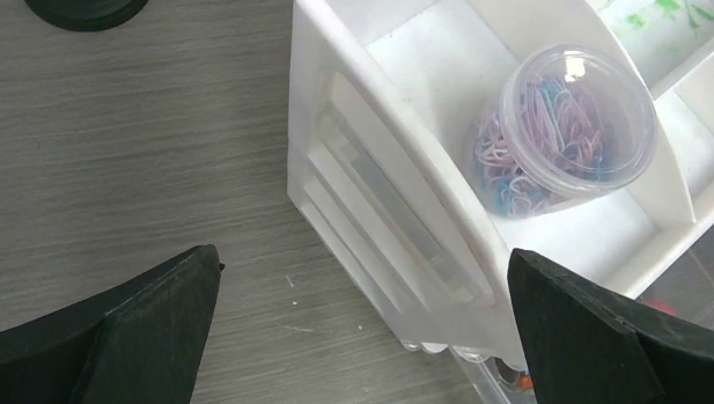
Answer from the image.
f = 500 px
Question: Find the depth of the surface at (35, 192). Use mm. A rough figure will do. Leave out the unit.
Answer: 394

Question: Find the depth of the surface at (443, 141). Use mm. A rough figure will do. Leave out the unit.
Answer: 227

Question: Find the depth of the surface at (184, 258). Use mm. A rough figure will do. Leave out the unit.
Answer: 131

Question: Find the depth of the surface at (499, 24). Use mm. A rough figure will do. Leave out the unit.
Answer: 238

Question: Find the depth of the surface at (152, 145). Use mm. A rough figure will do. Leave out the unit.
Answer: 415

